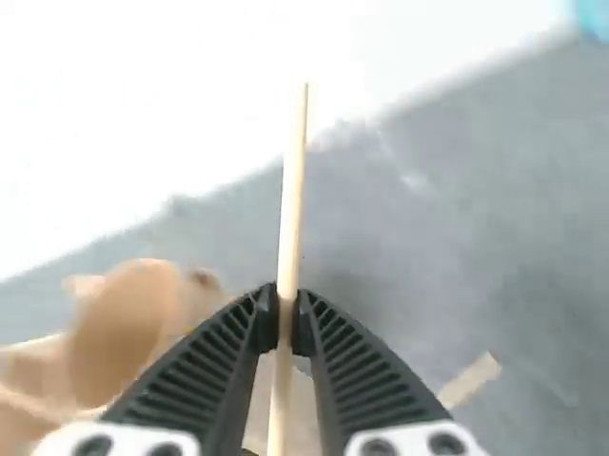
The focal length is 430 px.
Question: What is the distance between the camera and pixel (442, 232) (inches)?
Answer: 15.1

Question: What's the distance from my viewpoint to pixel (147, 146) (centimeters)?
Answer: 46.8

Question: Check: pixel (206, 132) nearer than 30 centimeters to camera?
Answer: No

